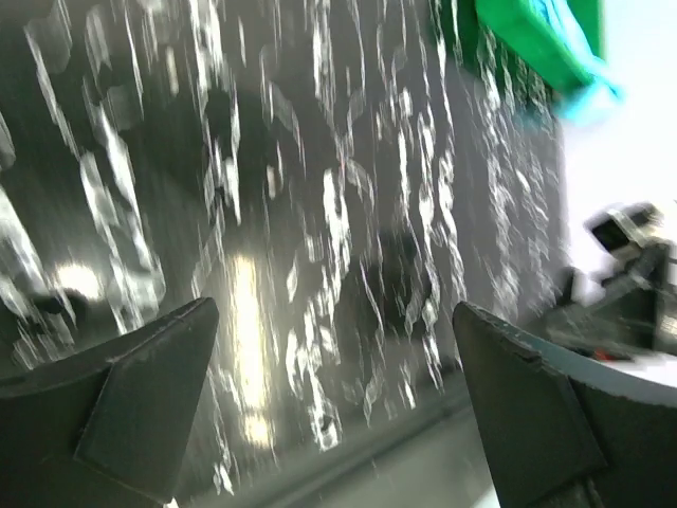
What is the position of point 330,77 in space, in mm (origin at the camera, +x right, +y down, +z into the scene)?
(-8, -144, 329)

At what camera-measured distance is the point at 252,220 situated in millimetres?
272

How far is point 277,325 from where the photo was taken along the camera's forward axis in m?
0.284

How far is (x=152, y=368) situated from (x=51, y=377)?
0.026 m

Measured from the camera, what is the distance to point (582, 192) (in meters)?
0.754

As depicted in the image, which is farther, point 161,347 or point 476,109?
point 476,109

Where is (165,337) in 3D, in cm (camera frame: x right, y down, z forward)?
(-4.6, 2.1, 10.7)

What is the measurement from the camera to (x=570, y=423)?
0.075 metres

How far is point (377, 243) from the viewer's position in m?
0.363

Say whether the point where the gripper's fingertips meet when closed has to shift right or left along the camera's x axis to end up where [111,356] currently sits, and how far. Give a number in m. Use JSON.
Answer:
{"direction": "left", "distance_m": 0.049}

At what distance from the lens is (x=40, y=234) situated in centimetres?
19.0

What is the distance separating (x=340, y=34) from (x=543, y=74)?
47.5cm

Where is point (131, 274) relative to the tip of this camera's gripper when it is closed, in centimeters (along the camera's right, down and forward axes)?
(-10.9, -1.0, 6.9)

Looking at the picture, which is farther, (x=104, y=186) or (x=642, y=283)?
(x=642, y=283)

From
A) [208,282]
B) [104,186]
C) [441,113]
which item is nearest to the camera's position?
[104,186]

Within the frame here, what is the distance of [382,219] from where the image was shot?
14.53 inches

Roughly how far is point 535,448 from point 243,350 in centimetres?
20.6

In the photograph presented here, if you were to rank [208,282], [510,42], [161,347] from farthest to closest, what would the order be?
[510,42]
[208,282]
[161,347]

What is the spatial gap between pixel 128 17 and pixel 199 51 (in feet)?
0.134

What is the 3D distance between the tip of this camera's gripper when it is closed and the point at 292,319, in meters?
0.150

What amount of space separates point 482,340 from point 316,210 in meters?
0.210

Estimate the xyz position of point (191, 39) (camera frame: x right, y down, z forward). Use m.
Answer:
(-0.089, -0.132, 0.246)

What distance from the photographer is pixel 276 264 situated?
285 mm

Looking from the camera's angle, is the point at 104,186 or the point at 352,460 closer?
the point at 104,186

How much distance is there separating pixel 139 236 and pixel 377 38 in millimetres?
281

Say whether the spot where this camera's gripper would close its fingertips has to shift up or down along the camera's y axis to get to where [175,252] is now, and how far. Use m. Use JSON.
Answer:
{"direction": "up", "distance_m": 0.022}

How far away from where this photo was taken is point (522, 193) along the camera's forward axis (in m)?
0.600
